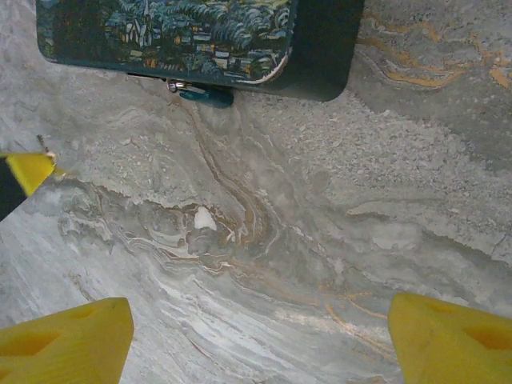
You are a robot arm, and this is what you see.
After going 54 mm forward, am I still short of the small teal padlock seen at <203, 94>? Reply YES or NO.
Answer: YES
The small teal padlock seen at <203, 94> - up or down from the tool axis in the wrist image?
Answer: up
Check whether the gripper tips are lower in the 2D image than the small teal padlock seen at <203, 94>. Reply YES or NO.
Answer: YES
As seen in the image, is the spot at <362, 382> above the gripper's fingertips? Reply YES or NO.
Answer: NO
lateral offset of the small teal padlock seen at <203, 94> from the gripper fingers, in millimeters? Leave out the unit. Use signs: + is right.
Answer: -34
